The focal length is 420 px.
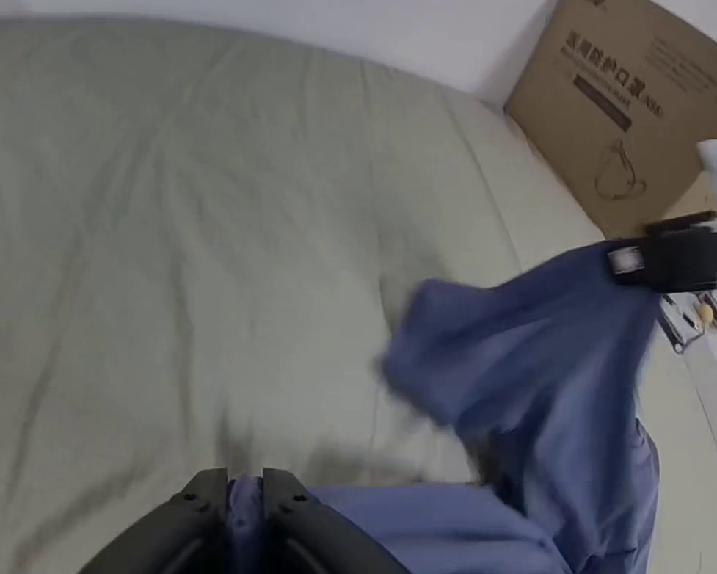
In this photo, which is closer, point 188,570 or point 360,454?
point 188,570

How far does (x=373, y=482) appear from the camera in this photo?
0.945ft

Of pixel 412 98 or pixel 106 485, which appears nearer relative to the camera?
pixel 106 485

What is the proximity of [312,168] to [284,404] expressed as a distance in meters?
0.31

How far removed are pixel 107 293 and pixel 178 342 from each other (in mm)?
73

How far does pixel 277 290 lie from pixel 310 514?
0.947ft

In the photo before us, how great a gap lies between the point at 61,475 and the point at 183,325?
0.15 m

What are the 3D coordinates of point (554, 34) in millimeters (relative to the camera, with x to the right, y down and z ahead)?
(571, -660, 941)

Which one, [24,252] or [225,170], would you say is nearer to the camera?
[24,252]

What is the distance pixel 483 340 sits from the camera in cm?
33.4

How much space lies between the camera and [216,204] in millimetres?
398

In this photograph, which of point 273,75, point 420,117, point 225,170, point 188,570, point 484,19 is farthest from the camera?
point 484,19

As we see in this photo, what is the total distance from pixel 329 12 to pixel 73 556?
3.384 feet

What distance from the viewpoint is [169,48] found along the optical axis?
61.4 centimetres

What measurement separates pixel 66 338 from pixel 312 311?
0.675ft

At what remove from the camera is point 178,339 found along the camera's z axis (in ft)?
0.96

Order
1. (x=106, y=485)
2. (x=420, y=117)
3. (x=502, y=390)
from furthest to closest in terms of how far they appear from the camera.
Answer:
(x=420, y=117) > (x=502, y=390) > (x=106, y=485)

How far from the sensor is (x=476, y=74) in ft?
3.41

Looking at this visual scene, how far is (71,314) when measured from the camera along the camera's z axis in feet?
0.86

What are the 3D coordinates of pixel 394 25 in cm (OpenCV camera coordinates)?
(12.0, -61.8, 88.5)

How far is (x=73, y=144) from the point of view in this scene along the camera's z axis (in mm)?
374

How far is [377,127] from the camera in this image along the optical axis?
66.2 cm

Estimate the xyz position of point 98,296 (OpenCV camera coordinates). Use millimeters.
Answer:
(-202, 7, 282)
